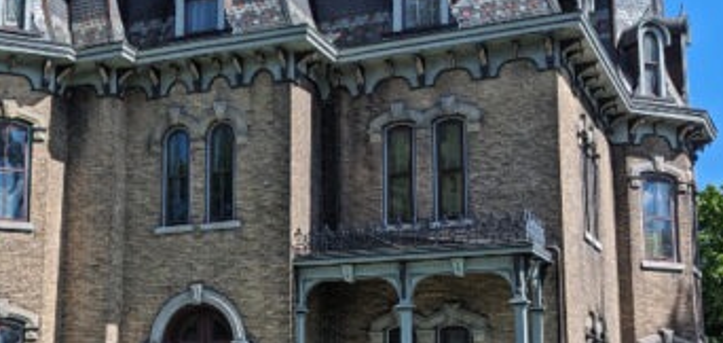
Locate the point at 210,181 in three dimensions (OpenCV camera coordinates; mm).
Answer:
(-2617, 160, 21692)

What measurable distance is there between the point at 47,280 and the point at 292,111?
5.12 metres

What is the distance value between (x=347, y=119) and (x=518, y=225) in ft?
13.3

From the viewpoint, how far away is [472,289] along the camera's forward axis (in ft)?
68.4

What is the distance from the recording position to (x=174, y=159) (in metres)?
22.1

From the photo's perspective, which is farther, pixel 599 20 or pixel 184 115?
pixel 599 20

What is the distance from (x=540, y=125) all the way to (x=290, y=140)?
4096 millimetres

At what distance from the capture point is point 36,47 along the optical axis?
2129cm

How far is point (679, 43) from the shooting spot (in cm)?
2653

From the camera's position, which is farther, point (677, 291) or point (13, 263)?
point (677, 291)

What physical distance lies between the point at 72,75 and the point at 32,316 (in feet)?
14.5

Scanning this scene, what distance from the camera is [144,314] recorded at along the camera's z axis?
21415mm

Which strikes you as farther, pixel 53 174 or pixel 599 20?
pixel 599 20

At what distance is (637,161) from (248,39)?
27.7 ft

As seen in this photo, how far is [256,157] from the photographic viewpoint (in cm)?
2128

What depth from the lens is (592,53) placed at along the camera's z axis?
71.8ft

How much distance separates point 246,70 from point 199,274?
3589 millimetres

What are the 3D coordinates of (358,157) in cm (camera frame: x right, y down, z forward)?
(-6, -24, 2228)

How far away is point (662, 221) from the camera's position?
25369 mm

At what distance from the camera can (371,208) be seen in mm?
22037

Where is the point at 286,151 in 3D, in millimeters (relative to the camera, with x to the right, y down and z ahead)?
(-1257, -337, 21056)
